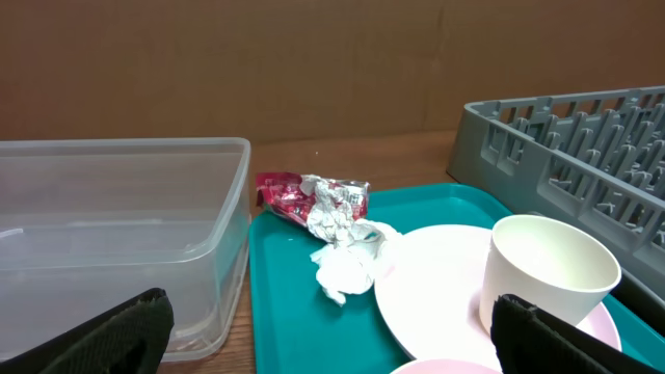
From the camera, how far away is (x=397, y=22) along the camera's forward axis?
1.819 ft

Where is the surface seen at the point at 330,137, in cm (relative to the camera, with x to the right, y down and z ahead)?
(-0.6, -9.4, 63.4)

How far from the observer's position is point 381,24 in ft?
1.808

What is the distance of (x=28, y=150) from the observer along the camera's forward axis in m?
0.341

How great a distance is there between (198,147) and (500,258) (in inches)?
11.63

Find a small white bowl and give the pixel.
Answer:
(546, 272)

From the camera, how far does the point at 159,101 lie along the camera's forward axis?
0.550 m

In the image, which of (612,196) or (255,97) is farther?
(255,97)

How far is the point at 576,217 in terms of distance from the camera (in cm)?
33.0

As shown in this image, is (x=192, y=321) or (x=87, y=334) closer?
(x=87, y=334)

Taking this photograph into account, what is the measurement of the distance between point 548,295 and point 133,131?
61.4 centimetres

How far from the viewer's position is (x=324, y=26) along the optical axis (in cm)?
53.8

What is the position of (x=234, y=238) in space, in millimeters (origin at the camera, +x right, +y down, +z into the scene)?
(-82, 42, 278)

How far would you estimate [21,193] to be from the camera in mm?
372

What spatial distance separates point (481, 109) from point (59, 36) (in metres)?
0.623

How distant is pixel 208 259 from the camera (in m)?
0.212

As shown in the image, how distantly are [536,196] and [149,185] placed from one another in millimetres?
433
